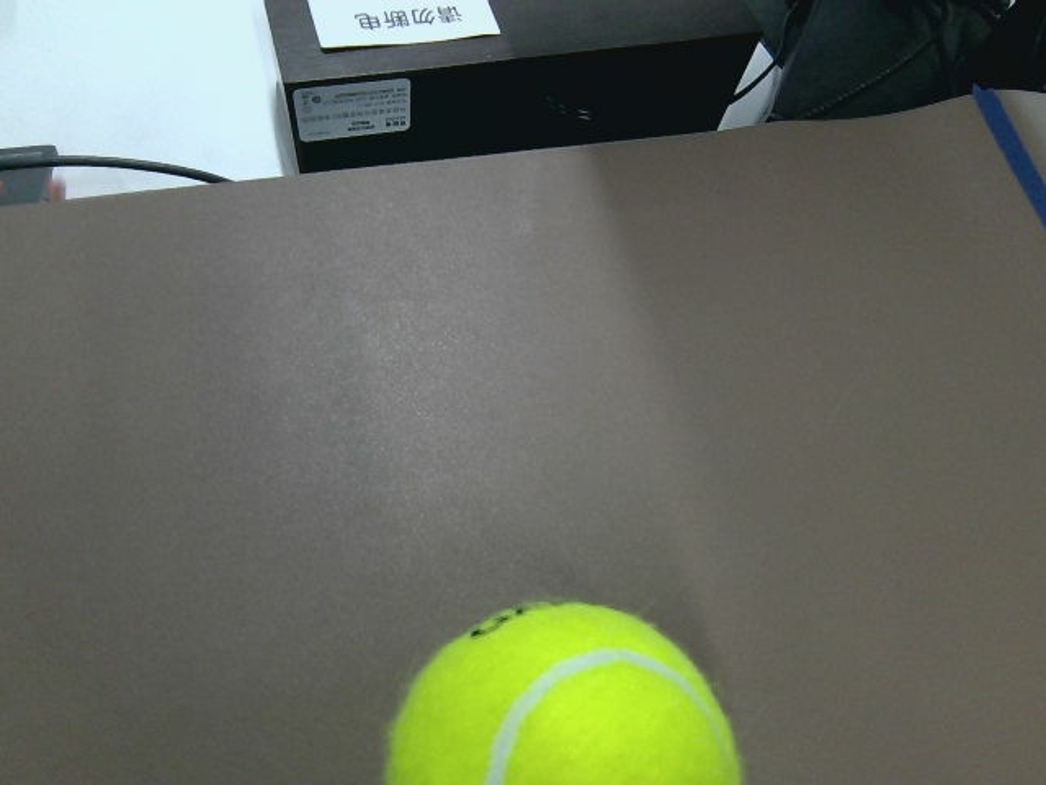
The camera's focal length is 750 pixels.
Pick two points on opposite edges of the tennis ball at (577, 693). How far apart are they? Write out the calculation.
Actual span ≈ 5.8 cm
Opposite edges: (409, 693), (711, 693)
Span in pixels = 711 - 409 = 302 px
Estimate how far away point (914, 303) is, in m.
0.259
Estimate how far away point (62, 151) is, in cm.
35.7
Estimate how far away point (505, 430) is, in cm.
21.9
